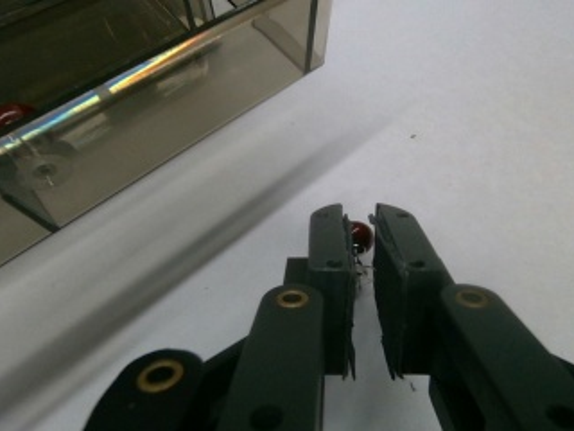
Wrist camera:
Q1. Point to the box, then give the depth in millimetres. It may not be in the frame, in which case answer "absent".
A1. (101, 99), 68 mm

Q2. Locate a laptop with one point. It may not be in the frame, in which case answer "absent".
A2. absent

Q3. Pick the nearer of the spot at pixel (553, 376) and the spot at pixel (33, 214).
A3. The spot at pixel (553, 376)

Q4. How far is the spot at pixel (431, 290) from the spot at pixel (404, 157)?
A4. 74 mm

